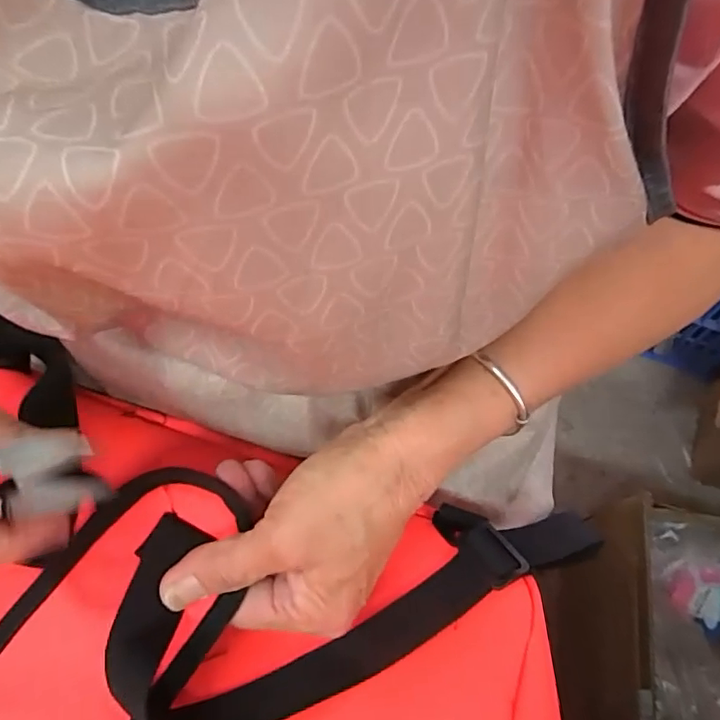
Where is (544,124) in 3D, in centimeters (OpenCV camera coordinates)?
(4.8, -6.0, 14.5)

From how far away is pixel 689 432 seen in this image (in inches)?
42.09

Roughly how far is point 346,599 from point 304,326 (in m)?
0.126

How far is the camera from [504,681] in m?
0.232

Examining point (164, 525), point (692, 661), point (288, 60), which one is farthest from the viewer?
point (692, 661)

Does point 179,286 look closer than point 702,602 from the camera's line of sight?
Yes

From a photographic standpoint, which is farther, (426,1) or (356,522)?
(356,522)

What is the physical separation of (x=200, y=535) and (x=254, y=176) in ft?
0.566

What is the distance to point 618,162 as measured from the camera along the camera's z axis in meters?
0.144

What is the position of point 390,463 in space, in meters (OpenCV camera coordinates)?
(0.013, 0.044, 0.229)

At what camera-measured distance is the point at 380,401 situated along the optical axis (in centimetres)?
29.2

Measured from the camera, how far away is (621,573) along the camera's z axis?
675mm

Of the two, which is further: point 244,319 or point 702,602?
point 702,602

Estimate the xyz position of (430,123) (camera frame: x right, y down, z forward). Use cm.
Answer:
(1.7, -5.4, 13.2)

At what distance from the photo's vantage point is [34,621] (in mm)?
231

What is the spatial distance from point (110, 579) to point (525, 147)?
231 millimetres

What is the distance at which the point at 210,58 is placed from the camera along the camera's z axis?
0.109 m

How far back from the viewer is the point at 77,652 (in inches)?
8.98

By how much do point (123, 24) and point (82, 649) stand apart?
0.226 metres

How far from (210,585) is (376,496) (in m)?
0.077

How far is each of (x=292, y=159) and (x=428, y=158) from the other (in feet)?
0.113

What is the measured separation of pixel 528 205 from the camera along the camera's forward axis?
0.539ft

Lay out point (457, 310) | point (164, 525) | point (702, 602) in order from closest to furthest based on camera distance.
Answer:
point (457, 310) → point (164, 525) → point (702, 602)
